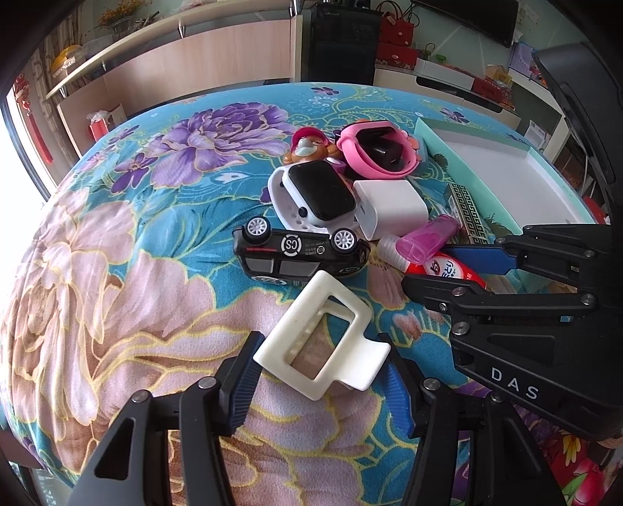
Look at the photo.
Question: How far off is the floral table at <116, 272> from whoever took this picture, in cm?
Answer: The camera is 13.3 centimetres from the floral table at <116, 272>.

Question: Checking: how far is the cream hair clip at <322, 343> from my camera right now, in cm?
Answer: Depth: 12.0 centimetres.

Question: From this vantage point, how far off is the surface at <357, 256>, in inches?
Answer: Around 4.6 inches.

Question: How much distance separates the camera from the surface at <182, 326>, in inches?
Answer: Depth: 4.7 inches.

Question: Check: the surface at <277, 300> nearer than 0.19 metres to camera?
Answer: Yes

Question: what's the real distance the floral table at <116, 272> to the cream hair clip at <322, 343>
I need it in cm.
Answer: 15.8 centimetres

